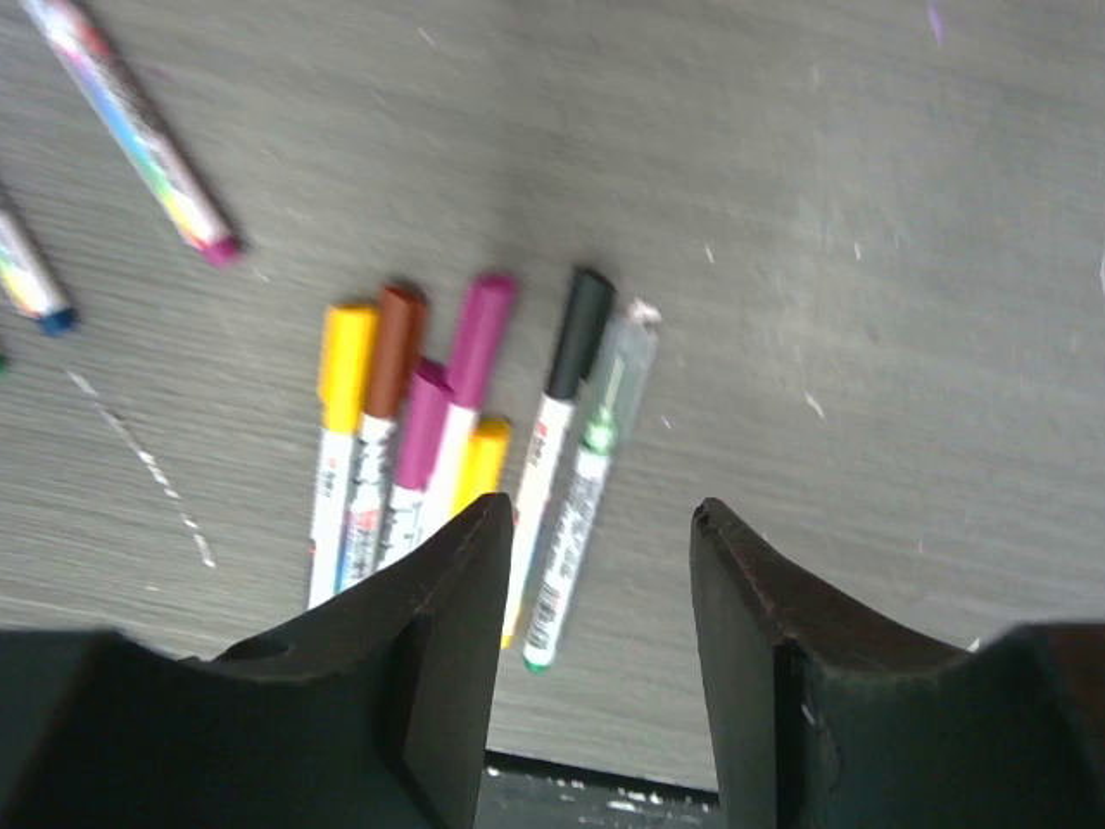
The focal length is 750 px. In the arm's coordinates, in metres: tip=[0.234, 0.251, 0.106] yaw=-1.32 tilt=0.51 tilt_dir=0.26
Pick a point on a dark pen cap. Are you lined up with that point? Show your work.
Dark pen cap: pixel (591, 292)
Spot straight below the gripper: (602, 374)
Error right in the image ≈ -0.002 m
Error up in the image ≈ 0.027 m
Image right, in the arm's axes = (cos(yaw), sin(yaw)) = (cos(-1.32), sin(-1.32)) = (0.248, -0.969)
Image up, in the arm's axes = (-sin(yaw), cos(yaw)) = (0.969, 0.248)
Move = error right × image right + error up × image up = -0.002 × (0.248, -0.969) + 0.027 × (0.969, 0.248) = (0.026, 0.009) m
New position = tip + move = (0.234, 0.251) + (0.026, 0.009) = (0.260, 0.260) m
Distance to move = √(0.026² + 0.009²) = 0.028 m
Lined up (within 0.02 m)? 0.028 ≥ 0.02, so no
